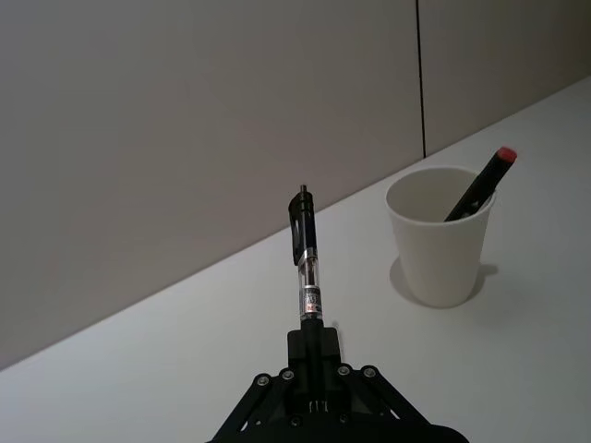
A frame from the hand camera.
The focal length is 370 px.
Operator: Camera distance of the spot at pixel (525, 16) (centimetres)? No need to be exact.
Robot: 52 cm
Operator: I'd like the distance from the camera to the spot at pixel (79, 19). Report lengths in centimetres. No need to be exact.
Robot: 31 cm
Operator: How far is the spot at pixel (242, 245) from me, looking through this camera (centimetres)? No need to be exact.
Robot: 49 cm
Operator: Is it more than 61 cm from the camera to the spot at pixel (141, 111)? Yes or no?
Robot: no
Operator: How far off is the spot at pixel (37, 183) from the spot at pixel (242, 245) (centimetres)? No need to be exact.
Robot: 24 cm
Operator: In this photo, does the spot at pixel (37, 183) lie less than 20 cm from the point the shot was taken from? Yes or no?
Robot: no
